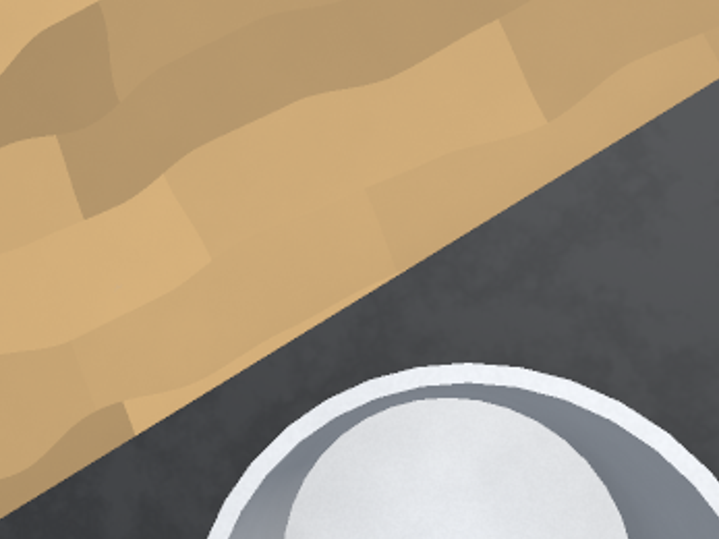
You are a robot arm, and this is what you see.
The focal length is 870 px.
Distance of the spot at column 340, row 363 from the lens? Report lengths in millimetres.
About 223 mm
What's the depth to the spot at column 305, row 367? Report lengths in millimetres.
About 223 mm
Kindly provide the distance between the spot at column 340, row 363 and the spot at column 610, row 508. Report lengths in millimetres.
About 71 mm
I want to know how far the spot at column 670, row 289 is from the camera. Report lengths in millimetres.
About 221 mm
